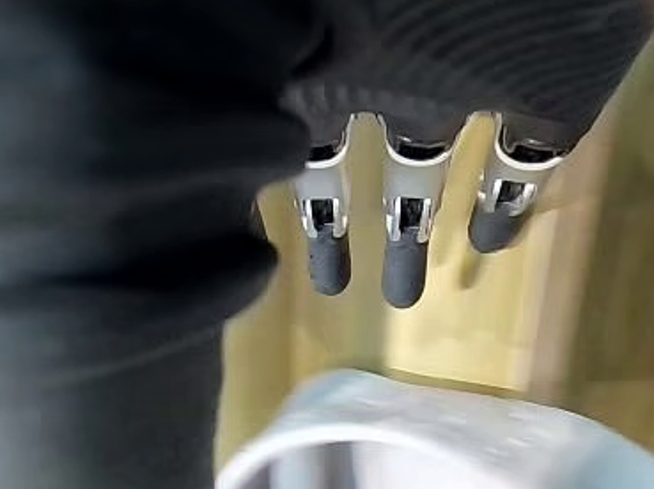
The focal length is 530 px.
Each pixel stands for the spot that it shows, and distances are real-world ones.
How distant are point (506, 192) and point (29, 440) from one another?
118 millimetres

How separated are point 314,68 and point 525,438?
0.382ft

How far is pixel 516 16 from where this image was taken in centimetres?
6.3

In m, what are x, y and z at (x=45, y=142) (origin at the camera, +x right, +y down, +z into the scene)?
(-0.021, -0.007, 0.042)

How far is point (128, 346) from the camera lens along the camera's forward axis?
48 millimetres

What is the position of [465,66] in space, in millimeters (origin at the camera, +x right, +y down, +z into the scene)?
(17, -22, 70)

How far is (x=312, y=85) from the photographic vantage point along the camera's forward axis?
0.07 metres

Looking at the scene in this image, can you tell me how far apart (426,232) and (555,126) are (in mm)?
65

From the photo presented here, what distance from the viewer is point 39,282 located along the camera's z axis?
0.149ft

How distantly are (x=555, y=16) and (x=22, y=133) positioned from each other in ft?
0.18

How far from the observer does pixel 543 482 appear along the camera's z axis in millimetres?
128

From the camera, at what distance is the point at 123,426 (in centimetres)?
5.1

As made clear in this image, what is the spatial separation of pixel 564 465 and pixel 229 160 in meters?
0.12

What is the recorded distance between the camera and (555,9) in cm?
6.3

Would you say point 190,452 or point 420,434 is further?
point 420,434

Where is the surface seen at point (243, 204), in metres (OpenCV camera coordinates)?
(-0.009, -0.004, 0.058)

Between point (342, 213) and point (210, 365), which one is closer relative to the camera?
point (210, 365)

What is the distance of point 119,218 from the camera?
4.7cm

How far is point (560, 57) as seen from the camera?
7.1 centimetres

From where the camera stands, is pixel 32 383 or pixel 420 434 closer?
pixel 32 383

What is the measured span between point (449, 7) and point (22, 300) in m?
0.05
